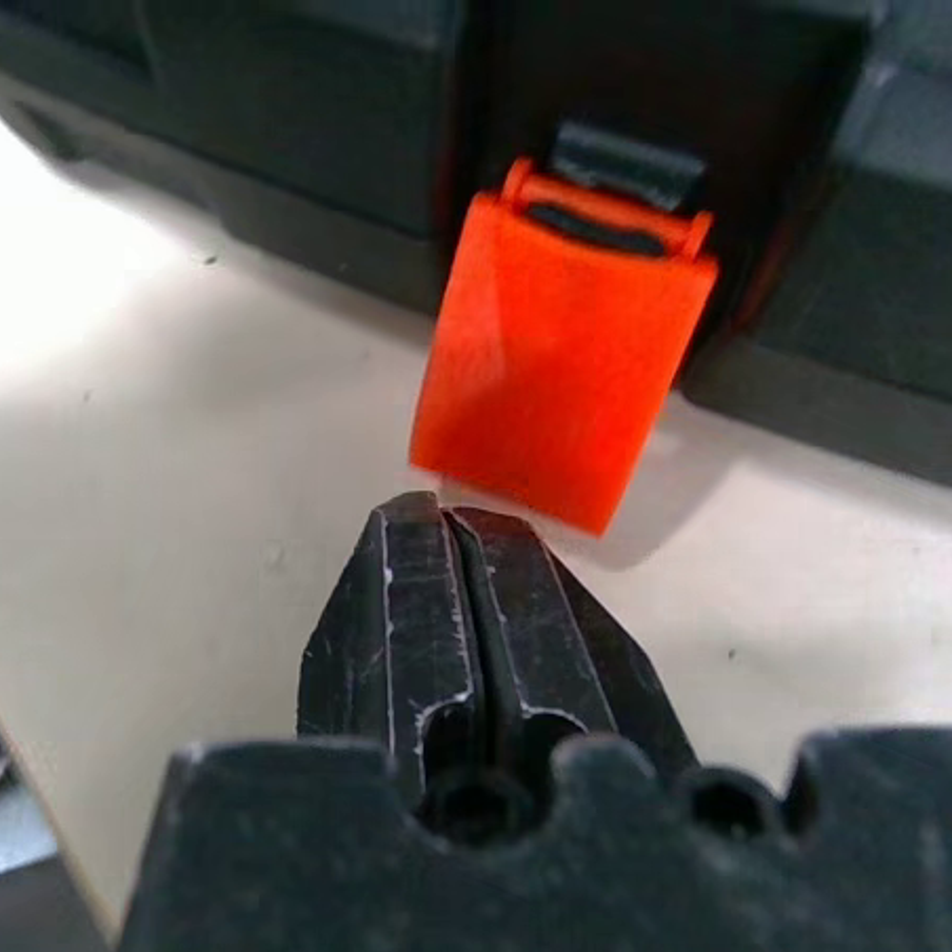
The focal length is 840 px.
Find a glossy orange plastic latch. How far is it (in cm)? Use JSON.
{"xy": [565, 331], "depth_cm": 9.4}
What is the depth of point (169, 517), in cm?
12.8
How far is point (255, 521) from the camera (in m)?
0.127
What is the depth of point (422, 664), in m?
0.068
